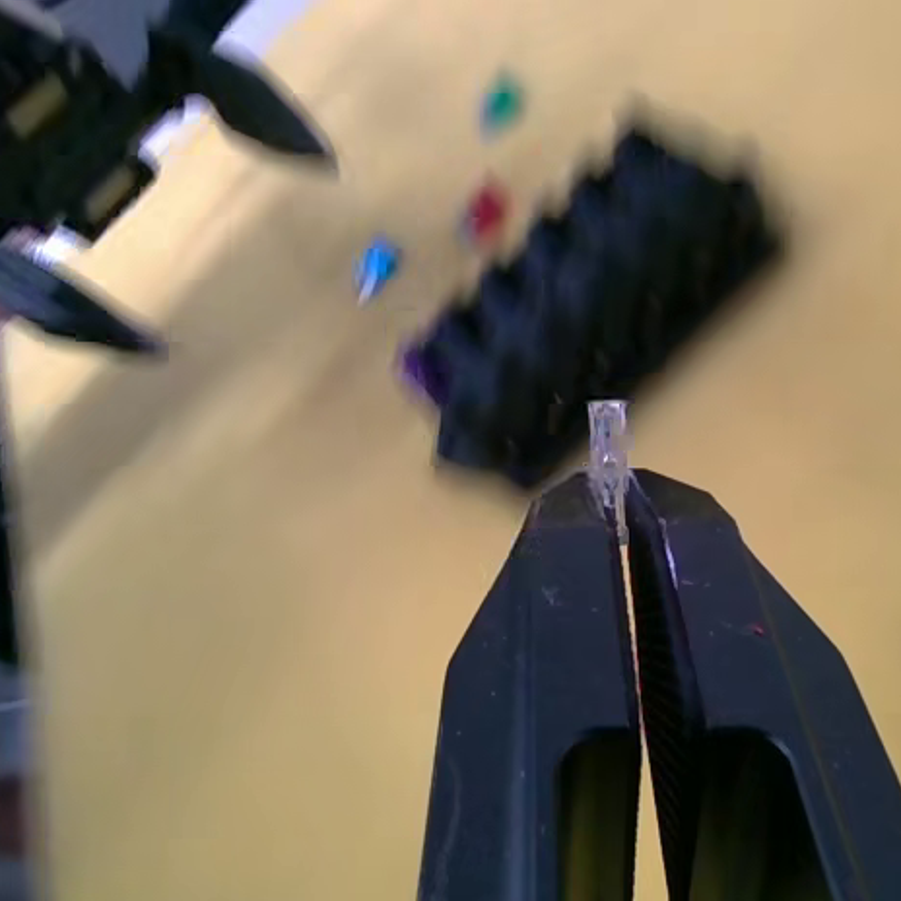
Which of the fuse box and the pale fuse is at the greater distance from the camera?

fuse box

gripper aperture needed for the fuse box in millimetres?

51

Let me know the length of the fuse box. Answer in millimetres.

106

